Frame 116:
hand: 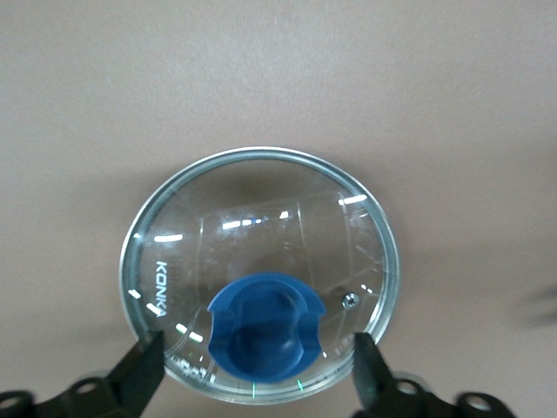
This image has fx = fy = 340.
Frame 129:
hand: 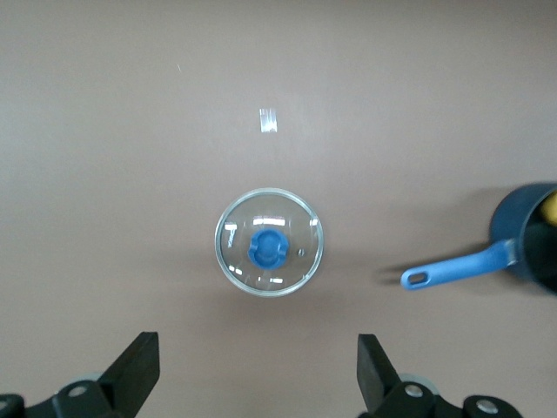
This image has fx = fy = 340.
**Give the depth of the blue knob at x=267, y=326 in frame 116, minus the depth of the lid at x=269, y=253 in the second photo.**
-32.7 centimeters

